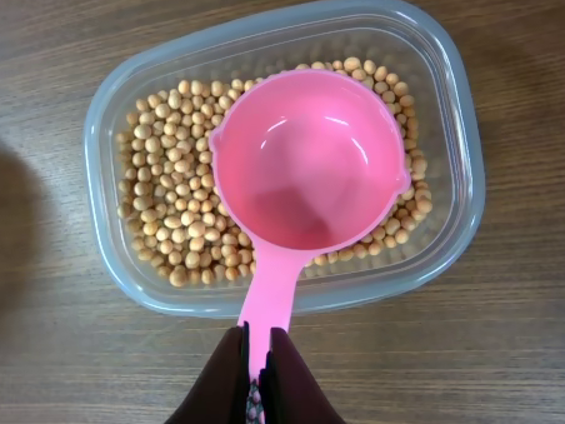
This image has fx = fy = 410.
How much more forward travel do the fingers need to be level with the pink scoop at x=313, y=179? In cm, please.
Answer: 9.0 cm
Which way is the pink scoop from the gripper, left or right?
Answer: Right
